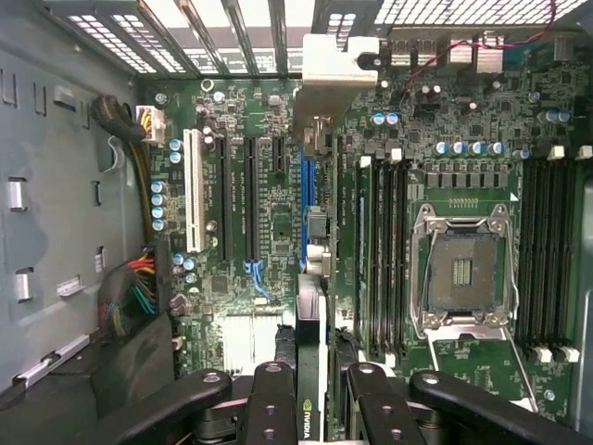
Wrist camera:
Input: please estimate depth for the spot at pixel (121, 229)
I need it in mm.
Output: About 239 mm
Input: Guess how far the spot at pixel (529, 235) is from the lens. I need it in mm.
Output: About 269 mm
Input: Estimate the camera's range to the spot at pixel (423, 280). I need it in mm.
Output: About 273 mm
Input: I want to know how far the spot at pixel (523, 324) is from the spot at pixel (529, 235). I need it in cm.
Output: About 6.7 cm
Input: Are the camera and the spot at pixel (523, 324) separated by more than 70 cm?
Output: No
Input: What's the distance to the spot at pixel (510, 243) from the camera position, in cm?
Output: About 26.9 cm
